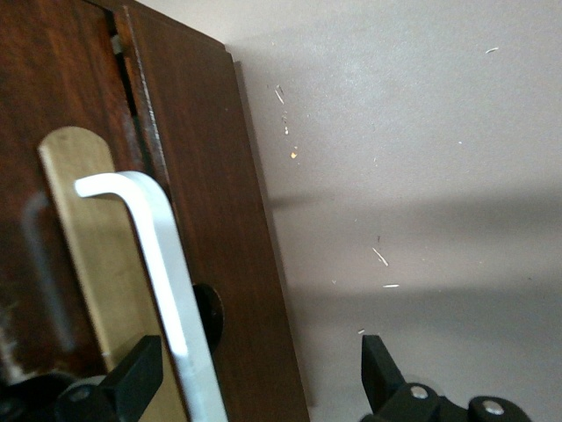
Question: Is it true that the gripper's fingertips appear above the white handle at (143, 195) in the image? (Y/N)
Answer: N

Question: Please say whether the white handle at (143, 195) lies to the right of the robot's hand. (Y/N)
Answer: N

